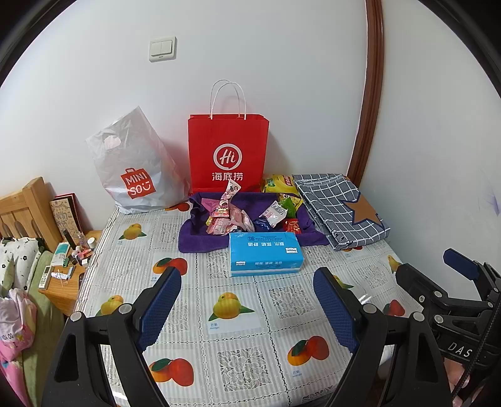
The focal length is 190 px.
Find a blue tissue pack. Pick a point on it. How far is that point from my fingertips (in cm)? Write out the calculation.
Where the fingertips would meet: pixel (246, 267), depth ≈ 13.1 cm
Blue tissue pack: pixel (265, 258), depth ≈ 38.1 cm
Forward = object depth - fingertip depth = 38.1 - 13.1 = 25.0 cm
Right of the fingertips ≈ 3.6 cm
Down from the fingertips ≈ 4.6 cm
Total distance = √(forward² + right² + down²) = √(25.0² + 3.6² + 4.6²) = 25.7 cm
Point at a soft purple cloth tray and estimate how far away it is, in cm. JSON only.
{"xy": [194, 237], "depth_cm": 43.9}
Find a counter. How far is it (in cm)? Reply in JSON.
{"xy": [237, 350], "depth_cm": 27.4}
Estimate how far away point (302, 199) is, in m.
0.647
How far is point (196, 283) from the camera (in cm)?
38.1
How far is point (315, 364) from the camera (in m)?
0.251
